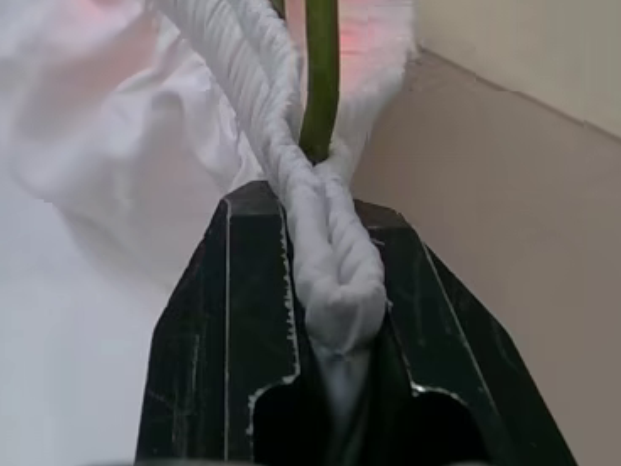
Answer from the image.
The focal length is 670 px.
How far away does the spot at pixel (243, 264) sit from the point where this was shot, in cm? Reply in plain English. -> Looking through the camera, the spot at pixel (243, 264) is about 6.6 cm away.
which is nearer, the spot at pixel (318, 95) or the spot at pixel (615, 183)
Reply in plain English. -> Of the spot at pixel (318, 95) and the spot at pixel (615, 183), the one in front from the camera's view is the spot at pixel (318, 95).
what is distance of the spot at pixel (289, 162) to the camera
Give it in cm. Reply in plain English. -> From where the picture was taken, the spot at pixel (289, 162) is about 7.4 cm away.
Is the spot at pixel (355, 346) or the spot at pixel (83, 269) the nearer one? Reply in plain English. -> Between the spot at pixel (355, 346) and the spot at pixel (83, 269), the one that comes first in depth is the spot at pixel (355, 346).
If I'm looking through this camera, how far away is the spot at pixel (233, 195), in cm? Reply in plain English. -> Relative to the camera, the spot at pixel (233, 195) sits at a depth of 7.6 cm.
